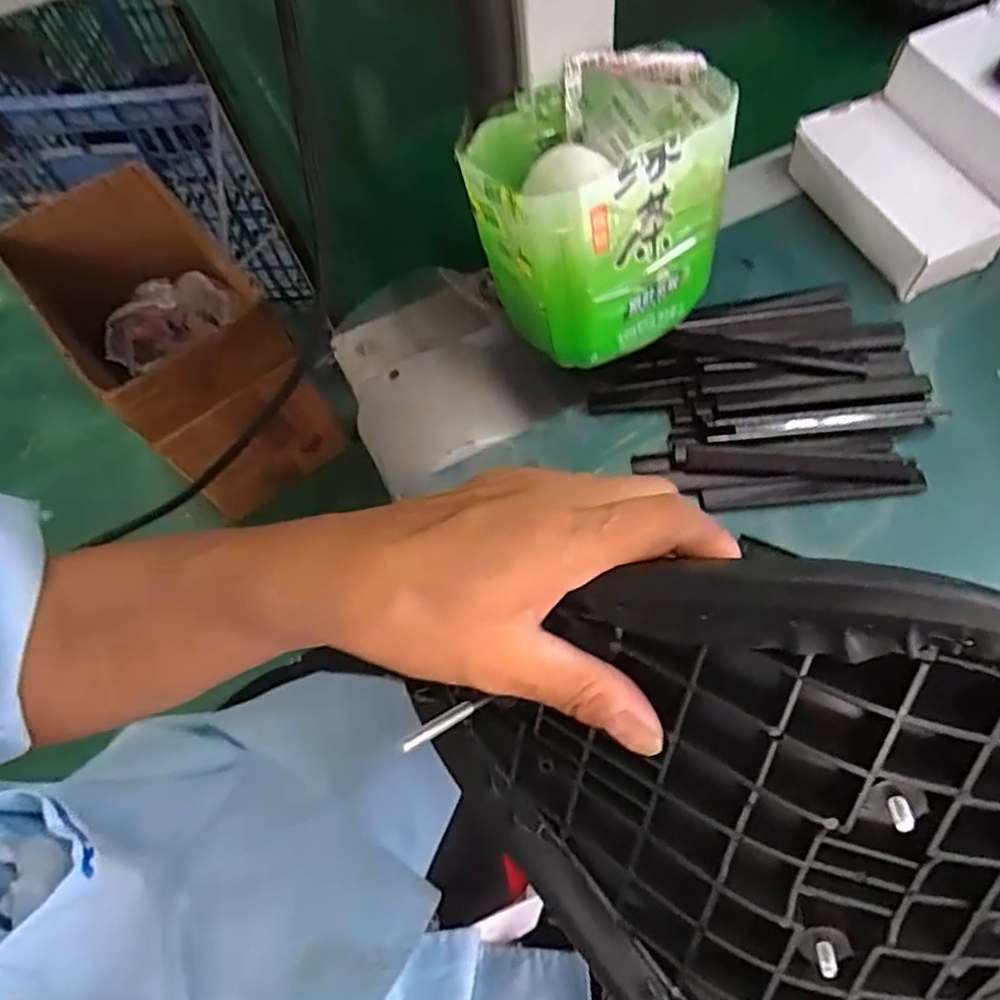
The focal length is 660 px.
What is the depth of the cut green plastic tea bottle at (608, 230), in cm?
29.9
